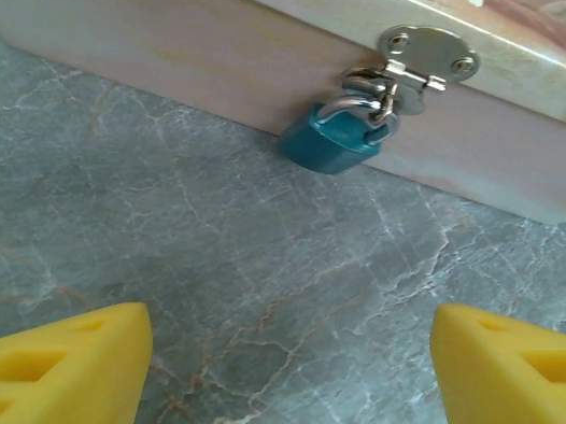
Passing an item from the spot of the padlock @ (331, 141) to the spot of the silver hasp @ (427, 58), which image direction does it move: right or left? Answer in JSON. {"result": "right"}
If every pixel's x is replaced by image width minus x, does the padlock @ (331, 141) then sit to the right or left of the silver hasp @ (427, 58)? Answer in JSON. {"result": "right"}
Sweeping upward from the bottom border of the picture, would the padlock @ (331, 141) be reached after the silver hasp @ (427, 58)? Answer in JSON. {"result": "no"}
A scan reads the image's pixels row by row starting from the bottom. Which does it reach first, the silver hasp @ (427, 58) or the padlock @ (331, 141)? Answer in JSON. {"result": "the padlock"}
